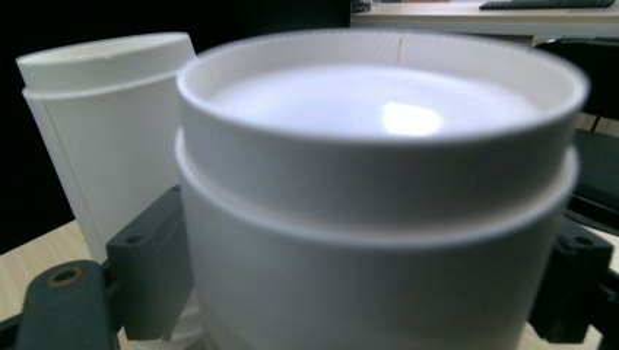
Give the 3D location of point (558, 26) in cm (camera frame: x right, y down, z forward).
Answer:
(83.7, -49.6, 105.7)

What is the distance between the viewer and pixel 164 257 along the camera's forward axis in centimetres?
7.0

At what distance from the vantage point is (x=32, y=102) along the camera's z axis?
104 mm

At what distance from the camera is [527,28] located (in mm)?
1107

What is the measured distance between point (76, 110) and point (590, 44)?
2.902ft

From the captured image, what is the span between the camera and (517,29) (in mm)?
1125

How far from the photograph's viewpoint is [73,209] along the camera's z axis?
0.123m

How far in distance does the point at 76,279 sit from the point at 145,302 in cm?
1.4

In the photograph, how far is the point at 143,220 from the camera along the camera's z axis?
0.073m

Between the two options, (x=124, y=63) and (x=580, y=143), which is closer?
(x=124, y=63)

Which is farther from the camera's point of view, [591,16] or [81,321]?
[591,16]

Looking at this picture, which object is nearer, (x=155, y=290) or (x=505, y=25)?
(x=155, y=290)

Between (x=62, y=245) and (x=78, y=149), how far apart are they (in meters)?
0.399

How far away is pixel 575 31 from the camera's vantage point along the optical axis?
104.0 cm

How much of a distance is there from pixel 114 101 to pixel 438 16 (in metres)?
1.470

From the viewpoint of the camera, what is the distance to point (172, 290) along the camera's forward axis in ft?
0.245

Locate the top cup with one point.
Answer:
(378,190)

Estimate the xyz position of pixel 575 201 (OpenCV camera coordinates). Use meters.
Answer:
(0.633, 0.065, 0.747)
